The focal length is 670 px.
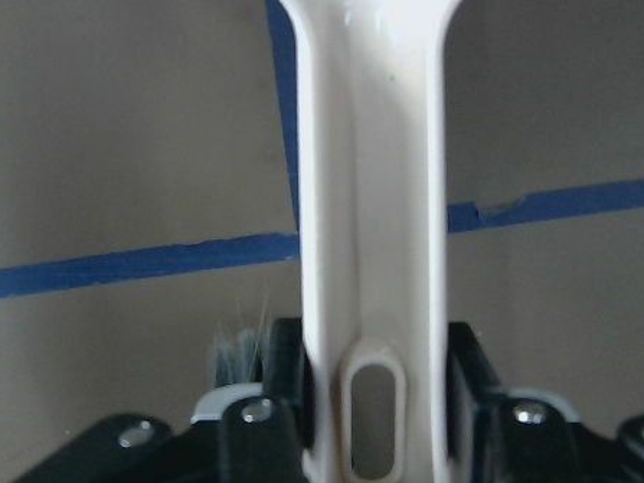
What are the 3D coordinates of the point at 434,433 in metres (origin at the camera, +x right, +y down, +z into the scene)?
(0.024, 0.041, 0.147)

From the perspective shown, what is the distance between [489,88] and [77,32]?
125 mm

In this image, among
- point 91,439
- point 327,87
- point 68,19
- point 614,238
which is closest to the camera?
point 91,439

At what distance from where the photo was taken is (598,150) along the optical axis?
0.693 feet

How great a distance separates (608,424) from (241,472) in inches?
7.05

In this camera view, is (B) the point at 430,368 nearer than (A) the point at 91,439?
No

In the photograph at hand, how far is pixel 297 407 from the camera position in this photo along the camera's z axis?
4.60 inches

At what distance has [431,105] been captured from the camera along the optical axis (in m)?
0.14

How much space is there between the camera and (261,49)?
198 mm

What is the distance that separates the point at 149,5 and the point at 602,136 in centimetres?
14.6

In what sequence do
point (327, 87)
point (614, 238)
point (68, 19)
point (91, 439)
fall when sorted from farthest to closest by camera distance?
point (614, 238) > point (68, 19) > point (327, 87) > point (91, 439)

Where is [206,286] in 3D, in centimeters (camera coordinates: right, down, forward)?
(-3.7, 1.4, 21.3)

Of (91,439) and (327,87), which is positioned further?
(327,87)

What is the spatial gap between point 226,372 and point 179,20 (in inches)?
4.38

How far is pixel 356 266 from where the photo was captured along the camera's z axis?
15.1cm

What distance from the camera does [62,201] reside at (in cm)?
20.4

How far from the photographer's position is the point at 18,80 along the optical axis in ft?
0.64

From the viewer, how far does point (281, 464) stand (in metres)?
0.09

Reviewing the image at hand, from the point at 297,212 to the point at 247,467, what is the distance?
0.12m

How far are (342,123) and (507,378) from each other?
121mm

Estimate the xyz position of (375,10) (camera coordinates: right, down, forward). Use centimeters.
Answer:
(1.2, -5.1, 14.5)

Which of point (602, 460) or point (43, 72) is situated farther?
point (43, 72)

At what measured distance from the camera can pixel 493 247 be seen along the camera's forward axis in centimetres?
21.6
